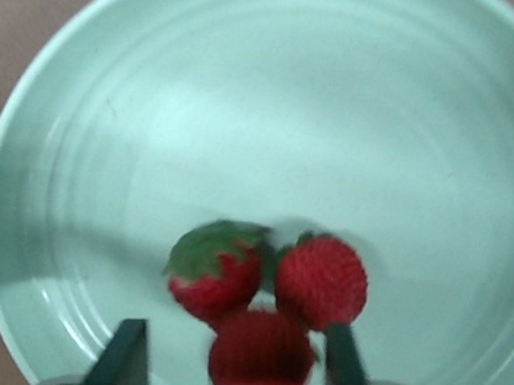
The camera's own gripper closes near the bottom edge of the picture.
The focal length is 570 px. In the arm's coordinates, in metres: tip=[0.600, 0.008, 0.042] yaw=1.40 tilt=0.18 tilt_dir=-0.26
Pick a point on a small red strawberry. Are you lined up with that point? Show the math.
Small red strawberry: at (260, 359)
Spot straight below the gripper: (234, 371)
Gap right in the picture ≈ 0.008 m
Gap up in the picture ≈ 0.003 m
Picture right, in the arm's axes = (cos(yaw), sin(yaw)) = (cos(1.40), sin(1.40)) = (0.170, 0.985)
Picture up, in the arm's axes = (-sin(yaw), cos(yaw)) = (-0.985, 0.170)
Move = gap right × picture right + gap up × picture up = 0.008 × (0.170, 0.985) + 0.003 × (-0.985, 0.170) = (-0.002, 0.008) m
Target = tip + move = (0.600, 0.008) + (-0.002, 0.008) = (0.598, 0.016) m
Distance to move = √((-0.002)² + 0.008²) = 0.008 m
Lined up (within 0.02 m)? 0.008 < 0.02, so yes
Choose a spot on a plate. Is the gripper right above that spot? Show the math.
Plate: at (292, 82)
Spot straight below the gripper: (234, 371)
Gap right in the picture ≈ 0.018 m
Gap up in the picture ≈ 0.078 m
Picture right, in the arm's axes = (cos(yaw), sin(yaw)) = (cos(1.40), sin(1.40)) = (0.170, 0.985)
Picture up, in the arm's axes = (-sin(yaw), cos(yaw)) = (-0.985, 0.170)
Move = gap right × picture right + gap up × picture up = 0.018 × (0.170, 0.985) + 0.078 × (-0.985, 0.170) = (-0.074, 0.031) m
Target = tip + move = (0.600, 0.008) + (-0.074, 0.031) = (0.526, 0.039) m
Distance to move = √((-0.074)² + 0.031²) = 0.080 m
Lined up (within 0.02 m)? 0.080 ≥ 0.02, so no
